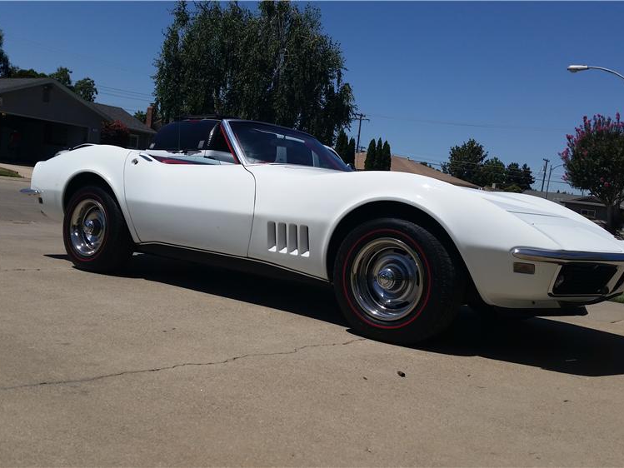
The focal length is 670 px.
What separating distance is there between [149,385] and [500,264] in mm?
2042

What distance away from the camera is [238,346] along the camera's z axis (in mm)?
3789

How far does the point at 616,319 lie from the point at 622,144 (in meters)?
19.4

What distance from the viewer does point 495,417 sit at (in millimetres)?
3039

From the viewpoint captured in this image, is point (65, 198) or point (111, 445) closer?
point (111, 445)

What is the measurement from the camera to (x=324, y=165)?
5689 mm

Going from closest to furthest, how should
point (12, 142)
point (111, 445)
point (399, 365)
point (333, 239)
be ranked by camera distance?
point (111, 445)
point (399, 365)
point (333, 239)
point (12, 142)

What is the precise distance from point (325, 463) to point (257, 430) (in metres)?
0.34

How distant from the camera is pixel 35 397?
2.68m

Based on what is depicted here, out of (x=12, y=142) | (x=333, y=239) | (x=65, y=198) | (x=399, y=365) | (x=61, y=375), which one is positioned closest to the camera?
(x=61, y=375)

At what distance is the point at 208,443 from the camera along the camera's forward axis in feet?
7.97

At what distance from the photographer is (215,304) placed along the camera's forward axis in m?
4.88

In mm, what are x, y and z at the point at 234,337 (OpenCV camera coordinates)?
(-461, 615, 3967)

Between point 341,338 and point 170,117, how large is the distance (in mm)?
33765

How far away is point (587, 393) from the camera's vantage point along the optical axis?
3573mm

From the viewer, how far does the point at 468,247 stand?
12.8 feet

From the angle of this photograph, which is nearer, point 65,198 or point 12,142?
point 65,198

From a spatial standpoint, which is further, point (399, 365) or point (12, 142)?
point (12, 142)

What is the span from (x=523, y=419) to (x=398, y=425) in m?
0.64

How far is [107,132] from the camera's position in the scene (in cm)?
4042

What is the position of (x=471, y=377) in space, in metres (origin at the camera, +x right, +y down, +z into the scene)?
(0.85, 0.77, 3.64)

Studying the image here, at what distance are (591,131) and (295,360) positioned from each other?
23.5m

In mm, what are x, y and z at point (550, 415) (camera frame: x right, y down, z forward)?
(1096, 839, 3140)
